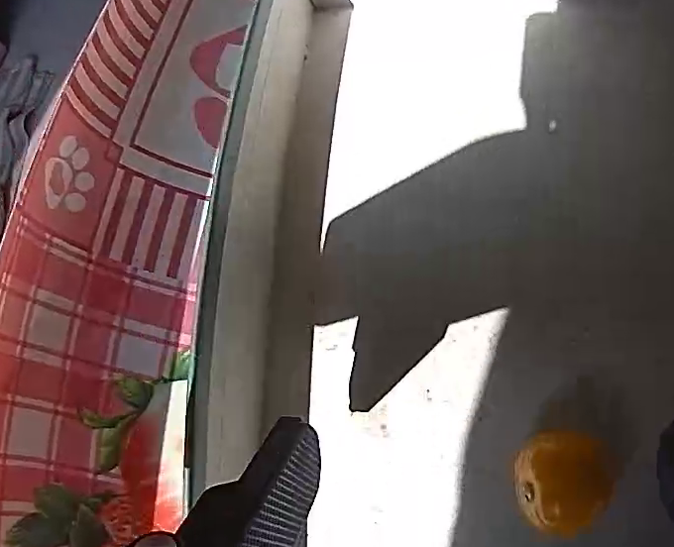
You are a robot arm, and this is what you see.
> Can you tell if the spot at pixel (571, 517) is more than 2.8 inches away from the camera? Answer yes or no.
Yes.
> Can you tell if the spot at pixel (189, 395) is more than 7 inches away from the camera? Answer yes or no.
No.
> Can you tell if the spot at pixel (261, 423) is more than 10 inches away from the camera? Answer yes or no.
No.
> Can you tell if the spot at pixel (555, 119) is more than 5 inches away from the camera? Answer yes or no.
Yes.
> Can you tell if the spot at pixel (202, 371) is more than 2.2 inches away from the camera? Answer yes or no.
Yes.
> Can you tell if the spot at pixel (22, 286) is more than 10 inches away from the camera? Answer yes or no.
No.
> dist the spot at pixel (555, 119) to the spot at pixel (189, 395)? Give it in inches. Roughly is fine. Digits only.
4
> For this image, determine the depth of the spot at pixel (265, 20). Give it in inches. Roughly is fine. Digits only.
6
